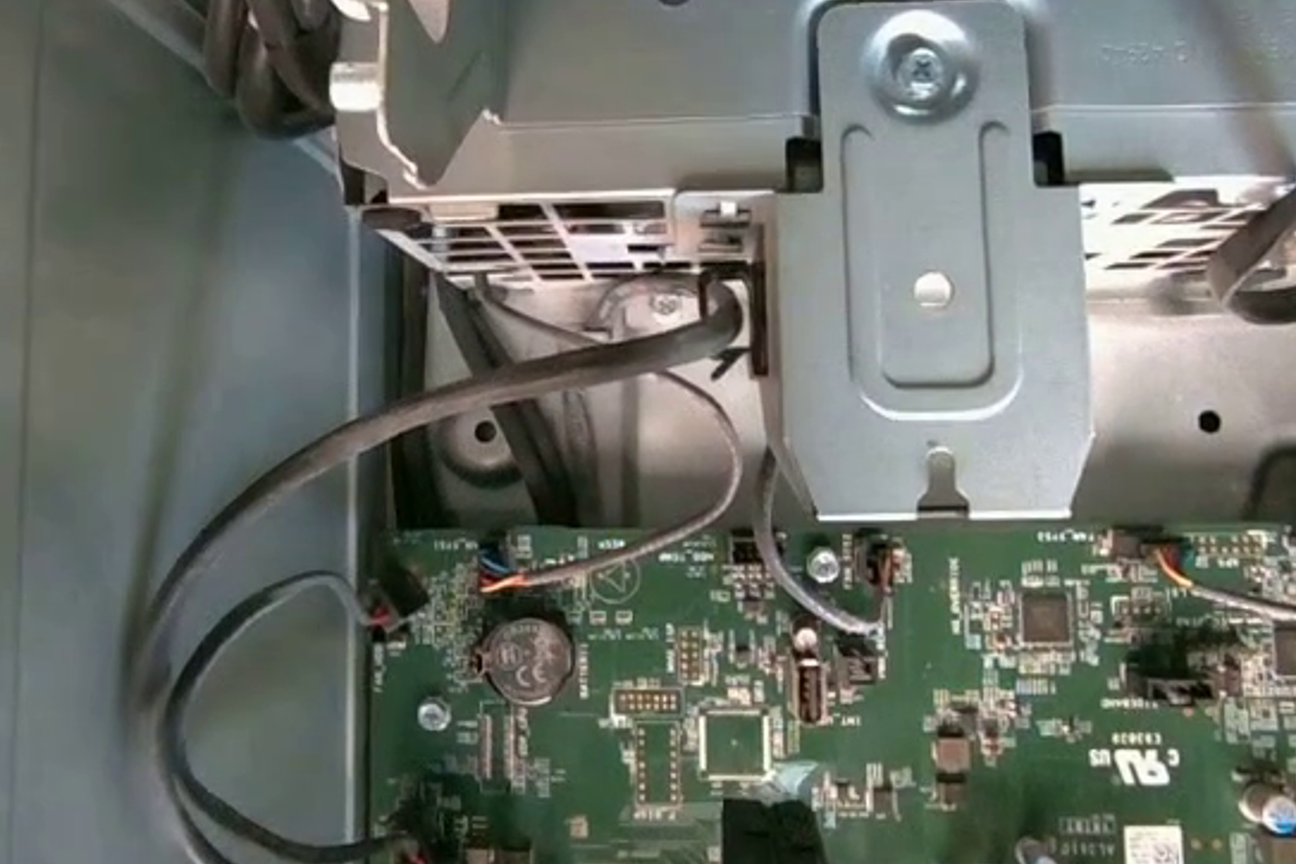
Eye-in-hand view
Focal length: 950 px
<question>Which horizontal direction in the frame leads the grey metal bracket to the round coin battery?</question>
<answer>Left.</answer>
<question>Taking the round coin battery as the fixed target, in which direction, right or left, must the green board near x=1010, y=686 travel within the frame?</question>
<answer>Left.</answer>
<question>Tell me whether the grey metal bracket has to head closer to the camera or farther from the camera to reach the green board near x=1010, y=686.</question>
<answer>Farther.</answer>
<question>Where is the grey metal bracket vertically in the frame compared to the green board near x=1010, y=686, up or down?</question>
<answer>Up.</answer>
